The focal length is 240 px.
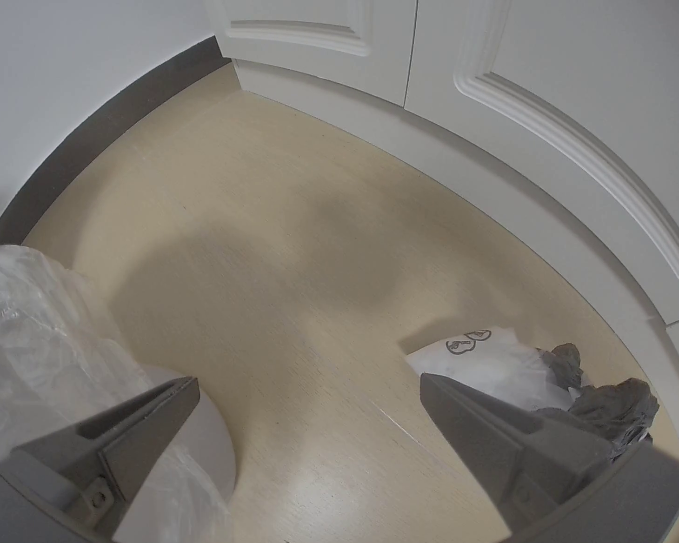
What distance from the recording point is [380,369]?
8.89 inches

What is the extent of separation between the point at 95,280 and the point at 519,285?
582 mm

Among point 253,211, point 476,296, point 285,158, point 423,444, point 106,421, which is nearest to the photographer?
point 106,421

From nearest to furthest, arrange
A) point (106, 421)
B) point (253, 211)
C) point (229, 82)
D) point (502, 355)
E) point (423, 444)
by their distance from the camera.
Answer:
point (106, 421), point (502, 355), point (423, 444), point (253, 211), point (229, 82)

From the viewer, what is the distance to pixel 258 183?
31.5cm

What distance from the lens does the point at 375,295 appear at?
25.4 centimetres

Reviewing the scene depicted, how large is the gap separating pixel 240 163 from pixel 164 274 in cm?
20.1

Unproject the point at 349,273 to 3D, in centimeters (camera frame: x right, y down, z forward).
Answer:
(1.2, 0.2, 26.3)

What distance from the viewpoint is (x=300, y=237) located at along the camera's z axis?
0.280 meters

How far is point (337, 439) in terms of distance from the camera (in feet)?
0.659

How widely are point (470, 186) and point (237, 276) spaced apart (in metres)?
0.302

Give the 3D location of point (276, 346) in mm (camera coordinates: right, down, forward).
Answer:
(-62, 77, 234)

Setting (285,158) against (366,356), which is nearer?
(366,356)

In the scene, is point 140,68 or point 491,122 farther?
point 140,68

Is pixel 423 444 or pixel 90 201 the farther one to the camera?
pixel 90 201

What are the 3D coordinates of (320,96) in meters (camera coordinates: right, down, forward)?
(-0.023, -0.269, 0.320)

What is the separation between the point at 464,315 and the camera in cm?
24.5

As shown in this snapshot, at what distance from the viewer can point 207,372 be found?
22.1 cm

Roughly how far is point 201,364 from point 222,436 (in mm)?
78

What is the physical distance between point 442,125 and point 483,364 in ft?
0.757

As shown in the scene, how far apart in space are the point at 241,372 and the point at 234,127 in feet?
1.342

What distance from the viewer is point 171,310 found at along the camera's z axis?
245 mm

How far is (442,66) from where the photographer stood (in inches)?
6.84
